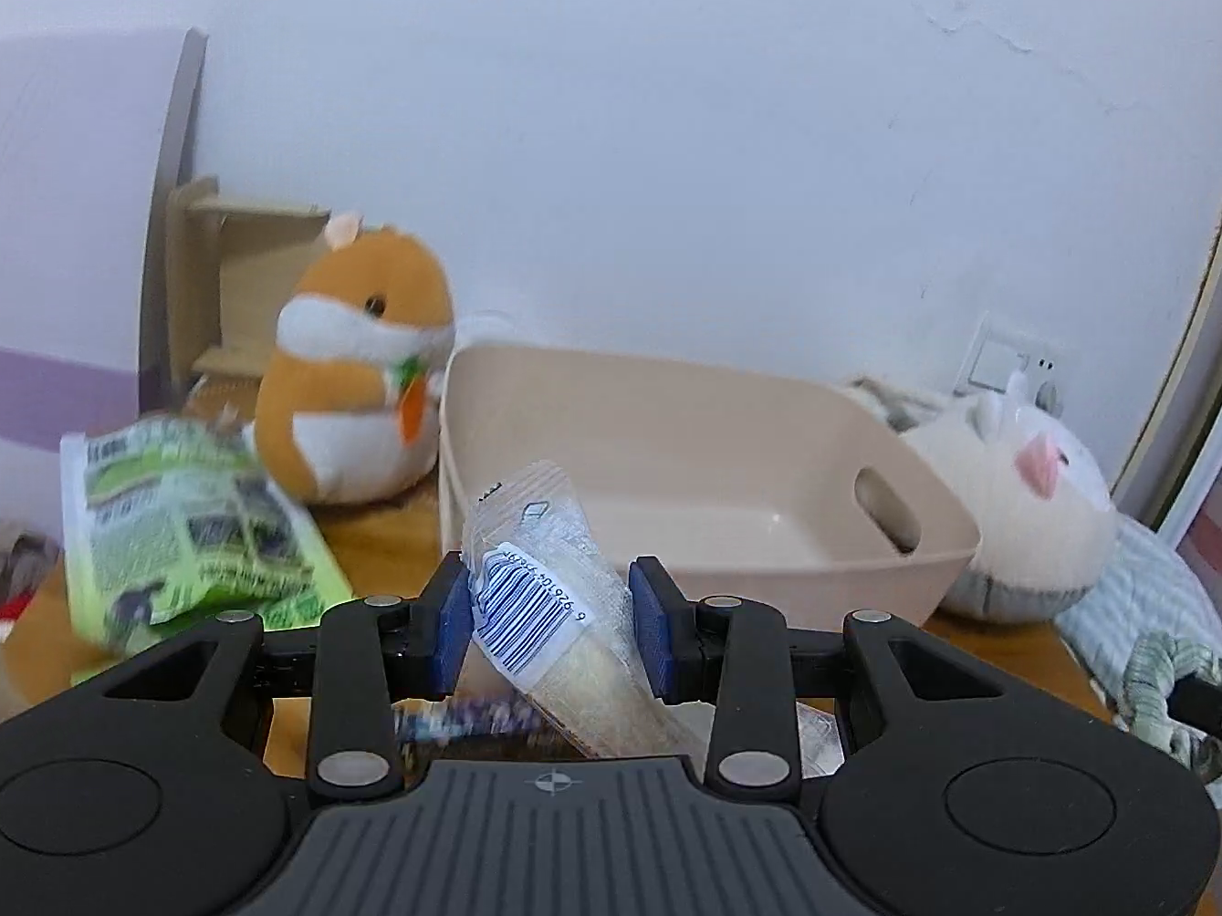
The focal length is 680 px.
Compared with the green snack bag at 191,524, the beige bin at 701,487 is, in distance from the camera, farther.
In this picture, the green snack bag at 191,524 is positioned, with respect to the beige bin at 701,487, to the left.
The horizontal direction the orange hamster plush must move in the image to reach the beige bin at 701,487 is right.
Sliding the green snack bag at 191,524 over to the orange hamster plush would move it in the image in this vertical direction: up.
